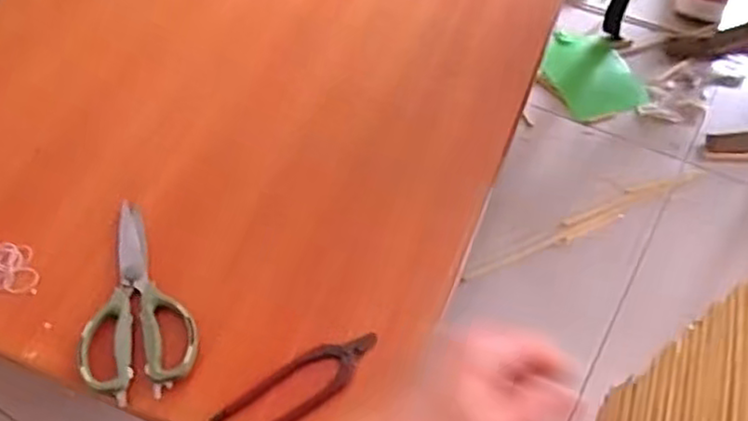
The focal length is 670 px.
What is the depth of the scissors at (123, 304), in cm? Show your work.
Edges: (138, 210), (84, 382)
Real size across the view ≈ 16.4 cm
Size in the image = √((138 − 84)² + (382 − 210)²) = 180 px
Distance from the camera = focal length × real size / size in the image = 670 × 16.4 / 180 = 61.0 cm
